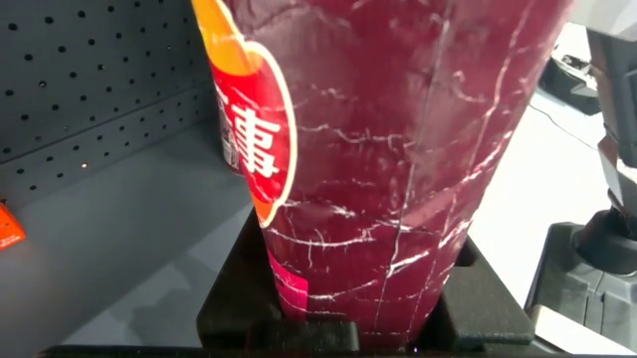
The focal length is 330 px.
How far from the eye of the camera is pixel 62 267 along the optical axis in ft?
0.91

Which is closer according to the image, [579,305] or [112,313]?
[112,313]

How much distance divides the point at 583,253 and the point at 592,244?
20 mm

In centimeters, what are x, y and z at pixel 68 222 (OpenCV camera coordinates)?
(-23.7, 3.6, 30.4)

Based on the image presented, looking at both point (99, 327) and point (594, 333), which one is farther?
point (594, 333)

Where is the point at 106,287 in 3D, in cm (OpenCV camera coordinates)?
(-17.9, 8.8, 27.4)

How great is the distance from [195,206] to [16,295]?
0.16 m

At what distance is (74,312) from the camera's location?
0.26m

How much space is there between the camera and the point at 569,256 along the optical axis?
1.380ft

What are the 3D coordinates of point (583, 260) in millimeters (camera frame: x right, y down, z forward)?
(339, 97, 412)

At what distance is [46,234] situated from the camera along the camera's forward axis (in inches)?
11.46

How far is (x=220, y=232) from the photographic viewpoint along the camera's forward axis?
339 millimetres

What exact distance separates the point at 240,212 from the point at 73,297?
16.3 centimetres

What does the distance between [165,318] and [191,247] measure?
0.07 meters

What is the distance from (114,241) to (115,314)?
0.237 feet

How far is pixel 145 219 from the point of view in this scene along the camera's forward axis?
328 mm

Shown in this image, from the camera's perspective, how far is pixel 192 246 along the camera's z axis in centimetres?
32.0

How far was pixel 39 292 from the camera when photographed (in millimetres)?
258

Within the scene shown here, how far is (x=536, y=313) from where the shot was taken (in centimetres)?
37.7

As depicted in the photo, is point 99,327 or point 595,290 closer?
point 99,327

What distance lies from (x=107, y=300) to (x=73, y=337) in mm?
32
